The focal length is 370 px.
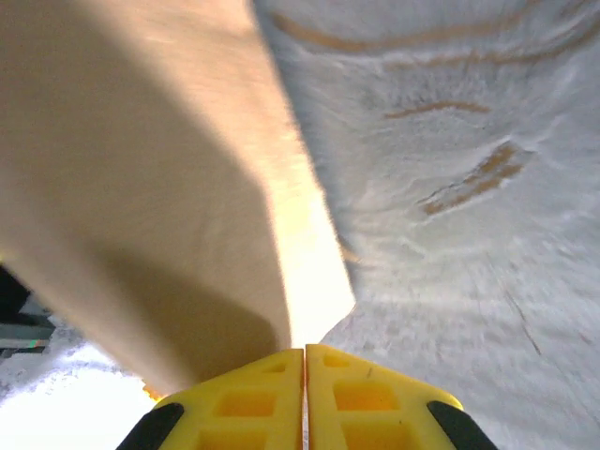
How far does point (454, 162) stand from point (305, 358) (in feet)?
0.175

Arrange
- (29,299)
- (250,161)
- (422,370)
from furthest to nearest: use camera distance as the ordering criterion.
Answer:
(29,299) → (422,370) → (250,161)

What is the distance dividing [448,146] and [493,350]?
0.190 feet

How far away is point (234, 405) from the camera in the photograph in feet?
0.235

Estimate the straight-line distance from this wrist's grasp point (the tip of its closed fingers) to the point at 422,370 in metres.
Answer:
0.048

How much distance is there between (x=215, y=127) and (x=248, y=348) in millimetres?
55

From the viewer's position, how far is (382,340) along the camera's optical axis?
122 millimetres

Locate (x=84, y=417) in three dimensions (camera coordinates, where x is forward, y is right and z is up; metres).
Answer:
(0.580, -0.346, -0.308)

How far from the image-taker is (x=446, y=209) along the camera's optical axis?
7.5cm

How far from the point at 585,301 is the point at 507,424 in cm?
6.1

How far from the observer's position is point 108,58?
0.232 ft

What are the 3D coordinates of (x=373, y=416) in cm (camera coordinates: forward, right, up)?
(6.0, 1.2, -3.2)

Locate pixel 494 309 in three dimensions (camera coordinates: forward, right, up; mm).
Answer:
(85, 45, -20)

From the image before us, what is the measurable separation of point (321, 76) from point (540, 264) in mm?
57

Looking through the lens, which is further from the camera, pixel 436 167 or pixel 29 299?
pixel 29 299

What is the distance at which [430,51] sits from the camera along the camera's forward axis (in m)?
0.058

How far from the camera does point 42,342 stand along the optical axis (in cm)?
21.8

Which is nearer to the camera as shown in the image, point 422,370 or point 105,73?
point 105,73

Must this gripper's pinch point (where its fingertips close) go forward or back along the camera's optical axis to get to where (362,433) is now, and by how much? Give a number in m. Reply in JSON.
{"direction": "back", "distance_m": 0.035}

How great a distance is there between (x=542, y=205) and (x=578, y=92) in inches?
0.78

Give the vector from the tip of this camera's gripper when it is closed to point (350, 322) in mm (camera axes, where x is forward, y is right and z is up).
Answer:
(33, 16, 2)

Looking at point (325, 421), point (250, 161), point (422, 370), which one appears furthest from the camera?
point (422, 370)

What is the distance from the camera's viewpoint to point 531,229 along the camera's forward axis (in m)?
0.067

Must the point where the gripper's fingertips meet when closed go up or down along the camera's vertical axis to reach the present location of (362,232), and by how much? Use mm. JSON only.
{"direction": "up", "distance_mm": 34}

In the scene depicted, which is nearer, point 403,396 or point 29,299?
point 403,396

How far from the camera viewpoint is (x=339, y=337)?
0.138 meters

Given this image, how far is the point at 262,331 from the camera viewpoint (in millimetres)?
95
